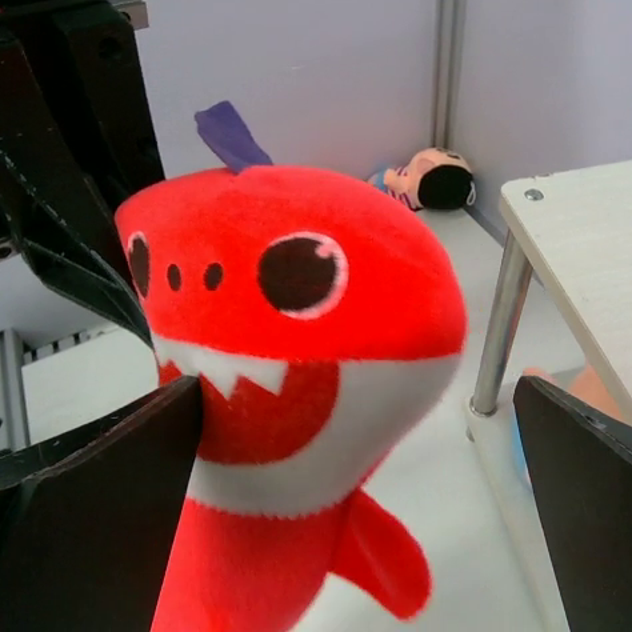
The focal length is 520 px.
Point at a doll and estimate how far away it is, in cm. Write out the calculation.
Position in the image: (436, 182)
Edges: (368, 179), (472, 179)
Size in pixels = 472 - 368 = 104 px
True size ~ 17.3 cm
Depth = focal length * true size / size in pixels = 520 * 17.3 / 104 = 86.5 cm
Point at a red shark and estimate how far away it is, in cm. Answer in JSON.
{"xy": [298, 291], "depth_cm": 13.3}
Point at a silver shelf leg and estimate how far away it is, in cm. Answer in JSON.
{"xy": [514, 278], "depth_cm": 40.6}
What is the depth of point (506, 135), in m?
0.752
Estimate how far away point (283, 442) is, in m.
0.138
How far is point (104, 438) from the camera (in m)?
0.097
